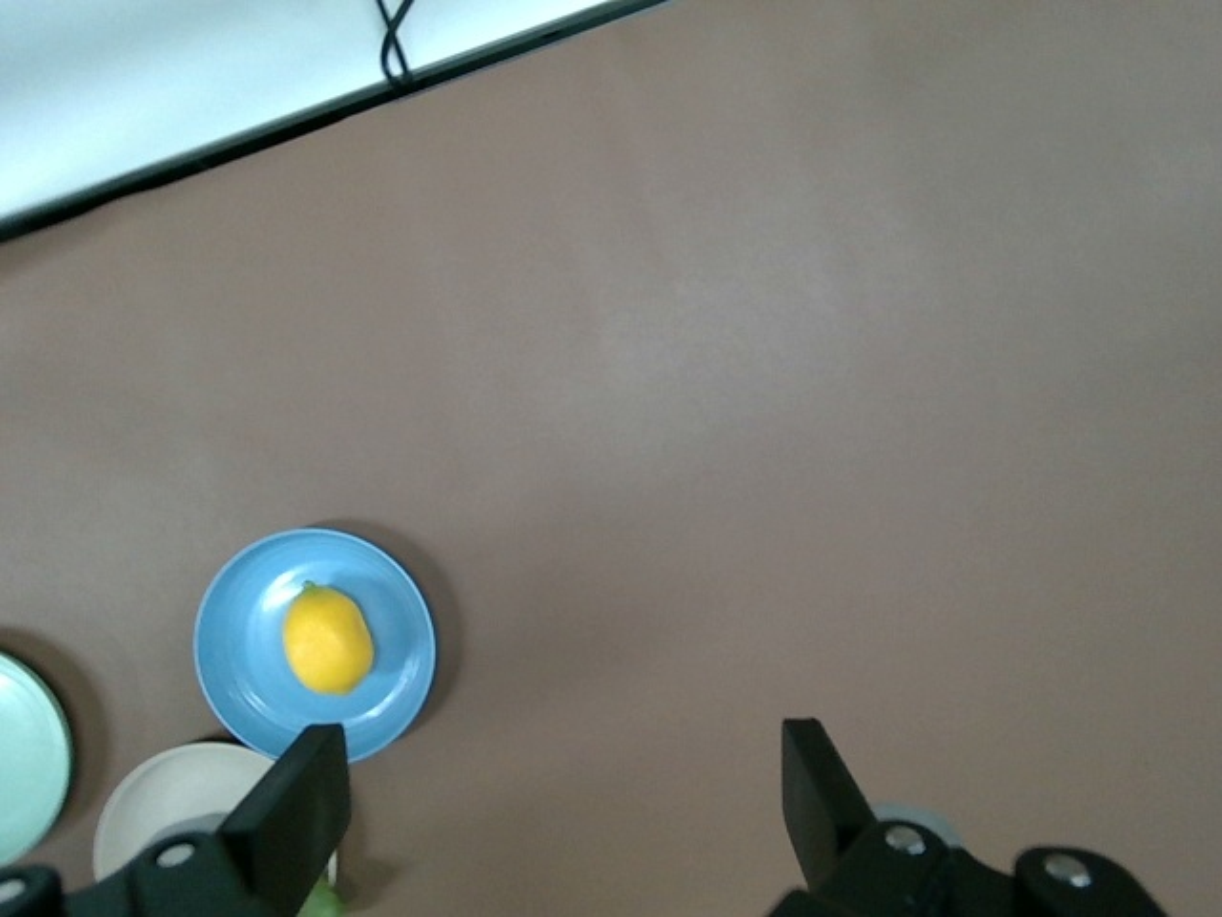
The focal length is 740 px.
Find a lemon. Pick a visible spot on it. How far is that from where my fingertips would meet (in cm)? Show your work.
Where the fingertips would meet: at (566, 730), depth ≈ 16.4 cm
Lemon: at (327, 635), depth ≈ 56.3 cm
Ahead = object depth - fingertip depth = 56.3 - 16.4 = 39.9 cm
Right of the fingertips ≈ -20.9 cm
Down from the fingertips ≈ 7.3 cm
Total distance = sqrt(ahead^2 + right^2 + down^2) = sqrt(39.9^2 + (-20.9)^2 + 7.3^2) = 45.6 cm
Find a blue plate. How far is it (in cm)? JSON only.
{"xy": [245, 671], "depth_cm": 61.8}
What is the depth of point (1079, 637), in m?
0.619
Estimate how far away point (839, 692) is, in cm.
62.4
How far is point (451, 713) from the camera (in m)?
0.630
